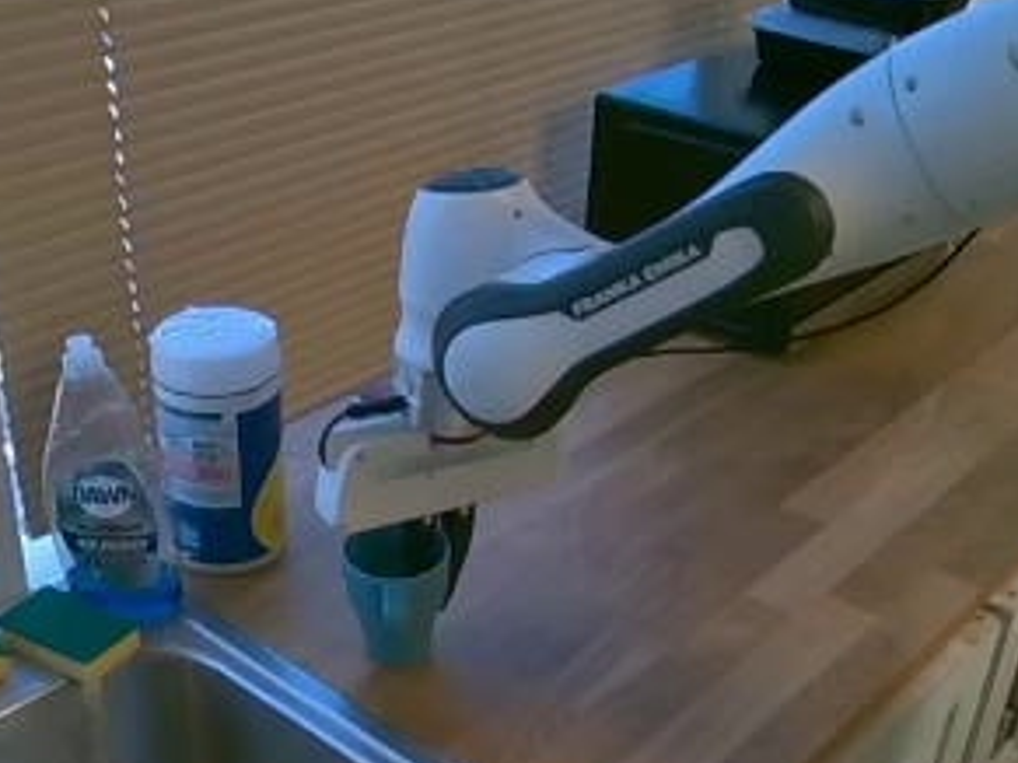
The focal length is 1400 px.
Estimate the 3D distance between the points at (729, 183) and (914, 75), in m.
0.106
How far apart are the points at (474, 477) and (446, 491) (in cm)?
2.5
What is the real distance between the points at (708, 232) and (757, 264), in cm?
3.1
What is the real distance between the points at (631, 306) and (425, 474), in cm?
26.9
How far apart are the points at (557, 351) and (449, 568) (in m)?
0.310
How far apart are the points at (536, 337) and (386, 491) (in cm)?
22.7
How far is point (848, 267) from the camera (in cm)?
77.6
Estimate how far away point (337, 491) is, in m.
1.001
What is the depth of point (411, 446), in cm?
101.0
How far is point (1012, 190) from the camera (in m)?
0.727
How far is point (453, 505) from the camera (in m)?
1.068
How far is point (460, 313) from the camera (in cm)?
85.6
